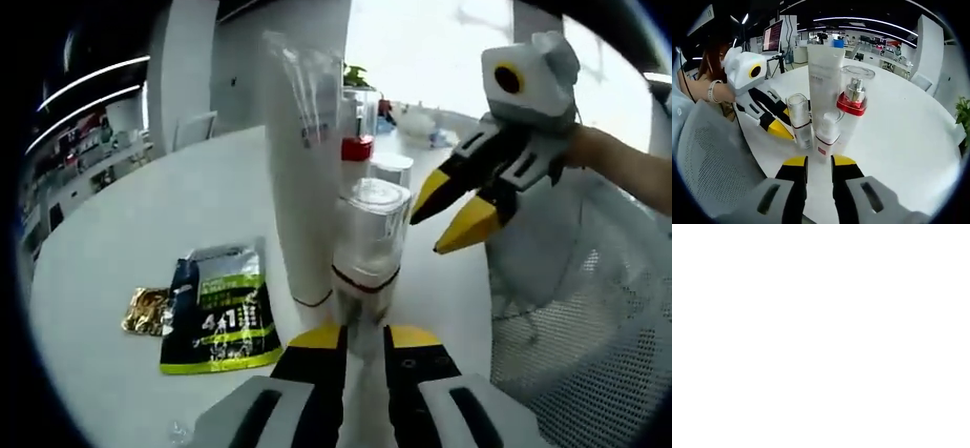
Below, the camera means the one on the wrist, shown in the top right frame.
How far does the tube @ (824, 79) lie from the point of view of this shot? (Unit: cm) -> 12.3
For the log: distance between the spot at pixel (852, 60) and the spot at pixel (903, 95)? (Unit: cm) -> 71.8
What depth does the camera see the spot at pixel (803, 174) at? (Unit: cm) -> 6.8
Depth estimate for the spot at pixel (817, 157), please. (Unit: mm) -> 182
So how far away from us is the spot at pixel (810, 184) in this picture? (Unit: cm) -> 14.2
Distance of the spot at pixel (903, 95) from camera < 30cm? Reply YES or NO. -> NO.
